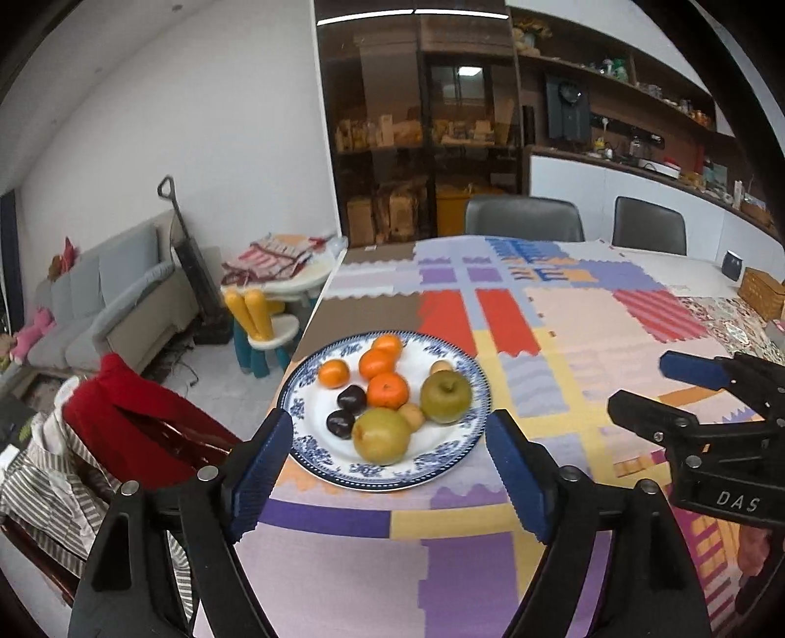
Question: Is a gripper opening of 7cm too small to fit around the green apple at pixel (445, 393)?
a. No
b. Yes
Answer: a

Question: In the camera's frame, what displacement brings the blue-and-white plate at pixel (437, 446) to where the green apple at pixel (445, 393) is? Give left/right, up/down and forward/back.
a. right by 1cm; up by 5cm; forward by 1cm
b. right by 1cm; down by 5cm; forward by 1cm
Answer: a

